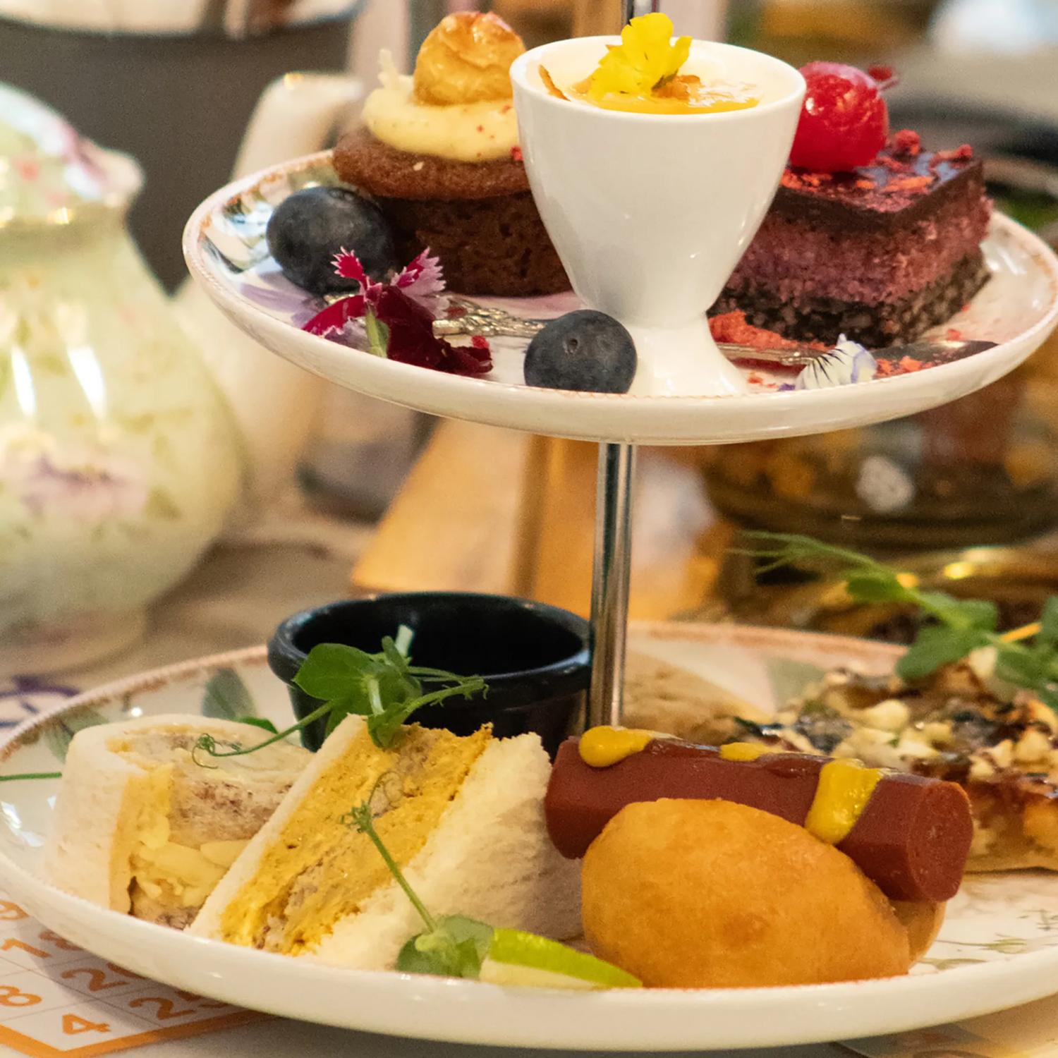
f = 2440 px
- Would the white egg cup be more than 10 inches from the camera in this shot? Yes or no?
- yes
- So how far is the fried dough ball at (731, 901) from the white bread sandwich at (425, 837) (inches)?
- 2.2 inches
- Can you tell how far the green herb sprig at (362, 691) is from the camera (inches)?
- 17.1 inches
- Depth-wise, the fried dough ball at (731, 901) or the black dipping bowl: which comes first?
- the fried dough ball
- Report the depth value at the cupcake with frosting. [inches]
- 17.1 inches
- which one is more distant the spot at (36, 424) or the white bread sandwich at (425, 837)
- the spot at (36, 424)
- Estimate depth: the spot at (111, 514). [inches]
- 21.9 inches
